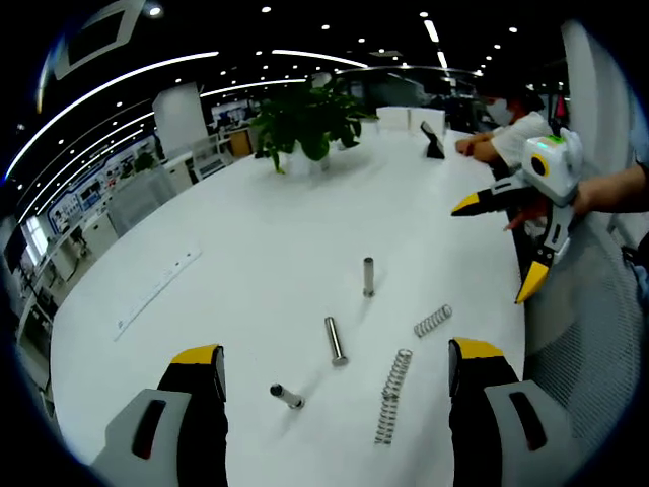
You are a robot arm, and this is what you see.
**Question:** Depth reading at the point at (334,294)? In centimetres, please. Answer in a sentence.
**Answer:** The point at (334,294) has a depth from the camera of 28.2 cm.

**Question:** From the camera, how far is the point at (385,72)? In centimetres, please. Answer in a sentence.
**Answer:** The camera's distance to the point at (385,72) comes out to 414.5 cm.

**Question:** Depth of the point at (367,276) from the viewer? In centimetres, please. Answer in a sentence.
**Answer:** The camera is separated from the point at (367,276) by 25.1 cm.

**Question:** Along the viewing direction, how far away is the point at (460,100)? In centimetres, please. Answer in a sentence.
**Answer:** The camera is separated from the point at (460,100) by 322.8 cm.

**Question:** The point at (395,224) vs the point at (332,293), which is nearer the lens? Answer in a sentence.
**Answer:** Of the two, the point at (395,224) and the point at (332,293), the one nearest the camera is the point at (332,293).

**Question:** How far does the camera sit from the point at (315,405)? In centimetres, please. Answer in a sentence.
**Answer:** The estimated depth of the point at (315,405) from the camera is 17.0 cm.

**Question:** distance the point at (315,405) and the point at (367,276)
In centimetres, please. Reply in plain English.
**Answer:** Straight-line distance, the point at (315,405) to the point at (367,276): 15.7 cm.

